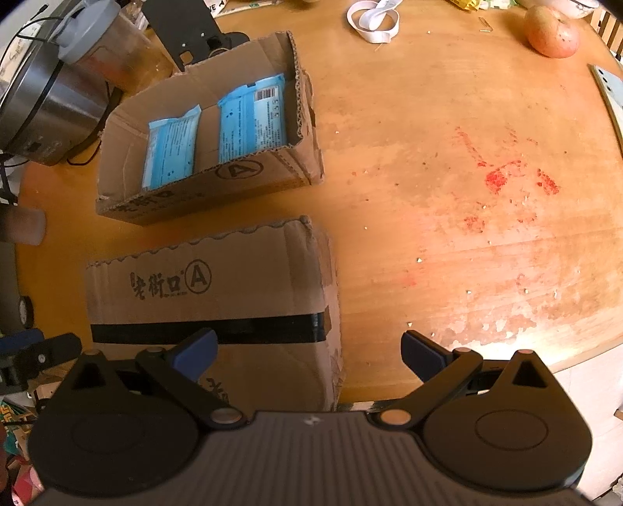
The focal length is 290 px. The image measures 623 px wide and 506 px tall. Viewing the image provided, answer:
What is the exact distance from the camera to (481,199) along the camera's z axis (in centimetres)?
22.4

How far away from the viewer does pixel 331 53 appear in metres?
0.26

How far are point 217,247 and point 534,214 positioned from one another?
0.28 m

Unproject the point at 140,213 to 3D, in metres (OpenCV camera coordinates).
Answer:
(-0.177, -0.052, 0.260)

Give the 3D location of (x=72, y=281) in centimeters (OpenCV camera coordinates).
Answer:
(-37.6, 2.8, 34.0)

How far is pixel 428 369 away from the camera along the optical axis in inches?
3.86

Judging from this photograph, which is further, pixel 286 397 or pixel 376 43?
pixel 376 43

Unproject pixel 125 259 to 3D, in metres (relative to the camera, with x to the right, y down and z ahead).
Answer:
(-0.153, -0.003, 0.203)

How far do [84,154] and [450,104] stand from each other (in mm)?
542

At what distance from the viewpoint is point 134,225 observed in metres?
0.31

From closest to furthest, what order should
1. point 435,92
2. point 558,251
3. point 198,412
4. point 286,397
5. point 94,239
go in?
point 198,412 → point 286,397 → point 558,251 → point 435,92 → point 94,239

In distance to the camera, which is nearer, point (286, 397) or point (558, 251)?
point (286, 397)

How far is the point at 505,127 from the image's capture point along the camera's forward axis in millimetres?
218

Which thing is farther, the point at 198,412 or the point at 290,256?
the point at 290,256

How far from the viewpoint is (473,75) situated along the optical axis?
0.743ft

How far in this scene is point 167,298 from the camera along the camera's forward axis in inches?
7.52

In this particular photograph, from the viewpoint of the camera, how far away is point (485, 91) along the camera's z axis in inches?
8.79

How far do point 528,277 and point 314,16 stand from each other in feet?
1.28

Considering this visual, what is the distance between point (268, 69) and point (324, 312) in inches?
9.61

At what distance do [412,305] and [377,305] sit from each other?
3.0cm

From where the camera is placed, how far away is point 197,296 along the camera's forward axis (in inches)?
7.28

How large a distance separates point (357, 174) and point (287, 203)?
69mm

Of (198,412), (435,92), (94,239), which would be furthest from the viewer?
(94,239)
